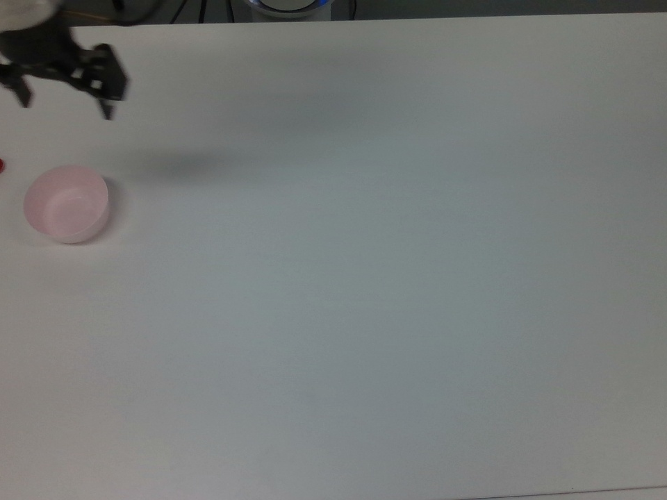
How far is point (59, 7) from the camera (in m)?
0.57
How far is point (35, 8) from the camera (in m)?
0.53
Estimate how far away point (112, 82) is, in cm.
64.0
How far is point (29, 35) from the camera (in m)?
0.55
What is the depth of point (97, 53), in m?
0.62
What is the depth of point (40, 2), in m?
0.53
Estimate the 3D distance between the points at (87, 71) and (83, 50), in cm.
3.3
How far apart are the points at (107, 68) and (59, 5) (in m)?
0.07
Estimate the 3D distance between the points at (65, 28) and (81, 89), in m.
0.08
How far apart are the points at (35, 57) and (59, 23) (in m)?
0.04
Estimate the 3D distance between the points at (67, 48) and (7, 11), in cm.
8.3
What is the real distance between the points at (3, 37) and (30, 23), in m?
0.04
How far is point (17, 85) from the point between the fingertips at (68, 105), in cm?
5.5
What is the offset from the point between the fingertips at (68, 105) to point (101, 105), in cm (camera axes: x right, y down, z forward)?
4.8, 0.6, -2.6
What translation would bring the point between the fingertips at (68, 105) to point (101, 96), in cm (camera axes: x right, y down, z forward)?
5.4, 0.0, -4.3
